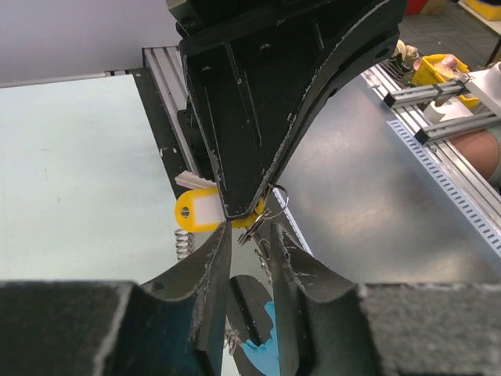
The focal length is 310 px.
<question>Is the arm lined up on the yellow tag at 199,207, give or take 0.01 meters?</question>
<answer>no</answer>
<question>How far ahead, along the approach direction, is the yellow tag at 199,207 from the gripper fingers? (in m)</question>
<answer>0.009 meters in the pointing direction.</answer>
